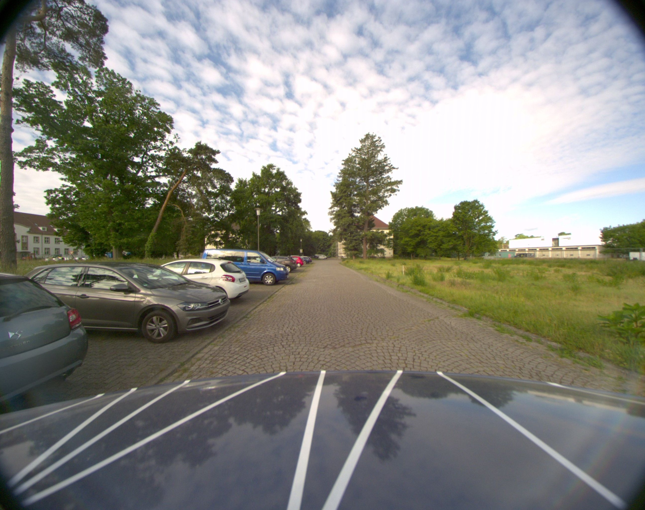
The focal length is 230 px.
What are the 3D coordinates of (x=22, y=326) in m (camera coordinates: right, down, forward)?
(-2.99, 0.68, 2.25)

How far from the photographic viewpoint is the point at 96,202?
30948mm

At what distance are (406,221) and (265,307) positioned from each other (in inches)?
2284

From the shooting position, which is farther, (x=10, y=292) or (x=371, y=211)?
(x=371, y=211)

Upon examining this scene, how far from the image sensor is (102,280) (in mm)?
4252

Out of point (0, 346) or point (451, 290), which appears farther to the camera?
point (451, 290)

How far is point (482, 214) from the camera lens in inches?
1544

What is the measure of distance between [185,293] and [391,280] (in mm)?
11685

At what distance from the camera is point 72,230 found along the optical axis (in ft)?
157

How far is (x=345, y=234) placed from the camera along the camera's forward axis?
54.9m

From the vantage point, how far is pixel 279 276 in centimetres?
1228

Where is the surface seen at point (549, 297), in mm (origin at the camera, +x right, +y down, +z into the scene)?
(8061, 1421, 8104)

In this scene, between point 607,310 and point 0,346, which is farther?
point 607,310

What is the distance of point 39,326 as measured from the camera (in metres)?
2.41

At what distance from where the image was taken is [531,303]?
739 cm

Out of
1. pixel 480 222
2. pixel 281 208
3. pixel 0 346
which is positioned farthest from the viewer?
pixel 281 208

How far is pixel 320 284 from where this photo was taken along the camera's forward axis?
1339 centimetres

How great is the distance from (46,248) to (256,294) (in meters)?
115

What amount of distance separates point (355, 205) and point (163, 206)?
36.4 m

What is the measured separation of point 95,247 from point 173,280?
204ft

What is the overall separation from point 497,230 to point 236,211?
51563mm

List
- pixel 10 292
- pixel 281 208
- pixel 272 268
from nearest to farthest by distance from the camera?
pixel 10 292, pixel 272 268, pixel 281 208

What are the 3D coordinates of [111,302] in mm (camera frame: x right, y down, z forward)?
(-3860, 824, 4121)
